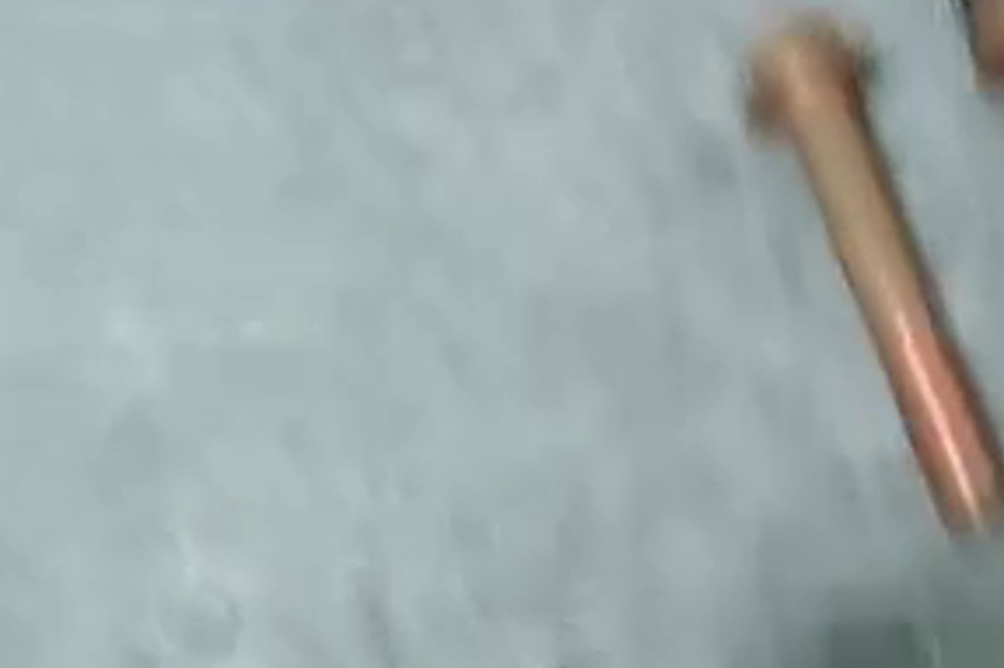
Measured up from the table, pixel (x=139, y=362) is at 0.0 cm.
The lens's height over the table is 18.9 cm.
